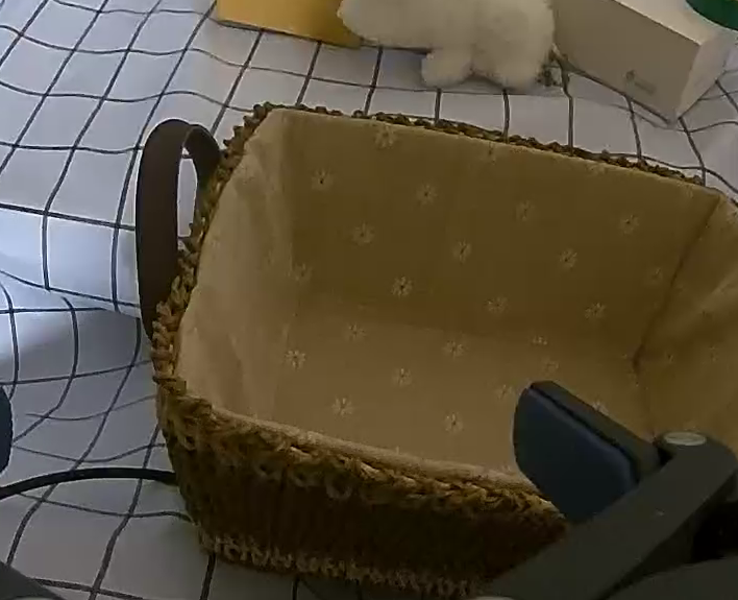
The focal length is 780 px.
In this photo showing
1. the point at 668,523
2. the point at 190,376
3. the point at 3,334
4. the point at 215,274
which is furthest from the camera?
the point at 3,334

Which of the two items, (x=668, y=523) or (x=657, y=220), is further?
(x=657, y=220)

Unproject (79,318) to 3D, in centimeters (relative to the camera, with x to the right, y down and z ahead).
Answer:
(-14.4, 1.1, 37.1)

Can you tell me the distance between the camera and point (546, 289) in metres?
0.351

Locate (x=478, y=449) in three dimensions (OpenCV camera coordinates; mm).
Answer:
(45, 61, 311)

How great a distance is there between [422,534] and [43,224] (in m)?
0.227

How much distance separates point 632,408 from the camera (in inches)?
13.52

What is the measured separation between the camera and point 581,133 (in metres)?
0.368

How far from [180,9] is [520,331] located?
0.259 metres

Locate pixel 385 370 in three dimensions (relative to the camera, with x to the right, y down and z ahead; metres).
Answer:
(0.007, 0.030, 0.334)

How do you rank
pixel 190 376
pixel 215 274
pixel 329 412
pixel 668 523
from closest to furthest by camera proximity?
1. pixel 668 523
2. pixel 190 376
3. pixel 215 274
4. pixel 329 412

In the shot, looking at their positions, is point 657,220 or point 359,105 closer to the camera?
point 657,220

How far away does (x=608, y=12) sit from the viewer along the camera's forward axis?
377 mm

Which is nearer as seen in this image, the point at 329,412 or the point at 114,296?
the point at 329,412

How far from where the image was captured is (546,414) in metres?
0.125

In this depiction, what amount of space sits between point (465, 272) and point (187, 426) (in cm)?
18.7

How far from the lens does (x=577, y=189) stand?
0.331 m

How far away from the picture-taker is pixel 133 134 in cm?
35.1

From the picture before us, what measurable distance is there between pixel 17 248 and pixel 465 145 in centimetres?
20.7

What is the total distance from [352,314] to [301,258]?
3.6 cm

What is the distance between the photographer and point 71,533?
25.5 cm

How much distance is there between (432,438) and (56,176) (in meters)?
0.205

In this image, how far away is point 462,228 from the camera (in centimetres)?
33.9
